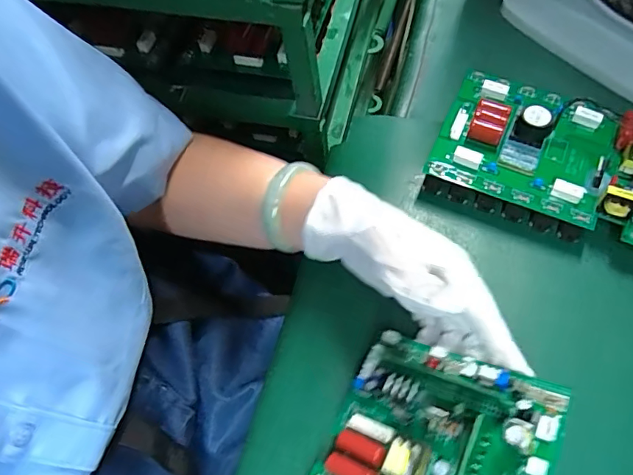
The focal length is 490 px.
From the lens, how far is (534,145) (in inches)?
15.08

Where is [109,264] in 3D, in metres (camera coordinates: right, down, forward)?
(-0.137, 0.018, 0.336)

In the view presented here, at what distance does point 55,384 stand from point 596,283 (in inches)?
14.99

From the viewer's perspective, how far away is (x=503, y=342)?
0.287 m

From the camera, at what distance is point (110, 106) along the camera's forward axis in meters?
0.329

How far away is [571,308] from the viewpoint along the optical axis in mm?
364

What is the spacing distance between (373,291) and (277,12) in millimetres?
217

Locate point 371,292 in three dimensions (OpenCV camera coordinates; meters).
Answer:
(0.041, 0.041, 0.360)

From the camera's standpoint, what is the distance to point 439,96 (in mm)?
449

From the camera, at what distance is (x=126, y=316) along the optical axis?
360 millimetres

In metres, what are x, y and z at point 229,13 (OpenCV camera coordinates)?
(-0.065, -0.169, 0.373)

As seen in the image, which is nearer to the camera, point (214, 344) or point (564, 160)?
point (564, 160)

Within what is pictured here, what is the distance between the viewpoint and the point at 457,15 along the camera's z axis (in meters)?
0.518

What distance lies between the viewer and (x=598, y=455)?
1.047 feet

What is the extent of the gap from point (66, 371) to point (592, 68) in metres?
0.510

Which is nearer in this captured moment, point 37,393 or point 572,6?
point 37,393

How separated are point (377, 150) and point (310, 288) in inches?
5.66

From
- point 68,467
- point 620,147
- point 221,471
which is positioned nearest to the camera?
point 68,467

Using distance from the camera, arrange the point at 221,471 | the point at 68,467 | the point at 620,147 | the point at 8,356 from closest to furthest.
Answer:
the point at 8,356 → the point at 68,467 → the point at 620,147 → the point at 221,471

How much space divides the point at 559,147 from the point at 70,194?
1.176ft

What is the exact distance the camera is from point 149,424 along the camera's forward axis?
0.391 metres

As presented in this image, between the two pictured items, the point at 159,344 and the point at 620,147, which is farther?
the point at 159,344

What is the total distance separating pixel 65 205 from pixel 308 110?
23.3cm
